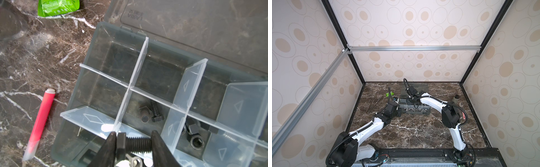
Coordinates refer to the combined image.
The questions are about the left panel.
Prompt: Okay, and how long is the red pen at (40, 122)? (in cm) Tell me briefly.
Response: Maybe 13.7 cm.

Prompt: hey which is further back, the red pen at (40, 122) or the black screw at (138, 144)
Tell me briefly.
Response: Looks like the red pen.

